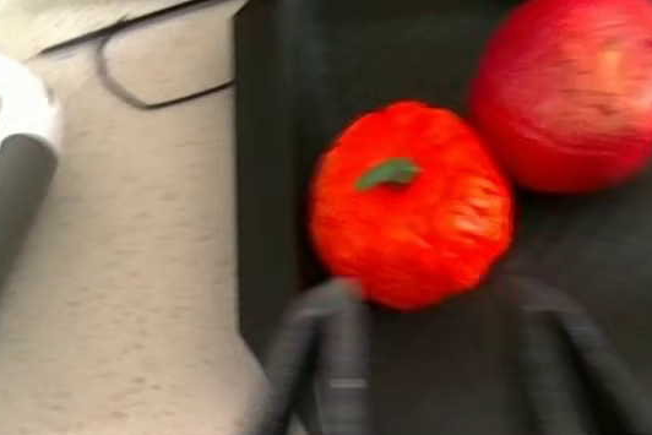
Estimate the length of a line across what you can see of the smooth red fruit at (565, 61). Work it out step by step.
Real span ≈ 8.3 cm
Edges: (521, 4), (647, 165)
Apparent span = √((647 - 521)² + (165 - 4)²) = 204 px
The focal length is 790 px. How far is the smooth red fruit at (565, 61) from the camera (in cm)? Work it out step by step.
Distance from the camera = focal length · real span / apparent span = 790 · 8.3 / 204 = 32.1 cm
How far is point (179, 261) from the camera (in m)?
0.386
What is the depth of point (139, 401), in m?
0.355
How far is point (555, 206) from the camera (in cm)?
35.3
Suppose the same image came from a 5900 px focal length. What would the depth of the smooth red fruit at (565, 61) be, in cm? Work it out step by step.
Distance from the camera = focal length · real span / apparent span = 5900 · 8.3 / 204 = 240.0 cm
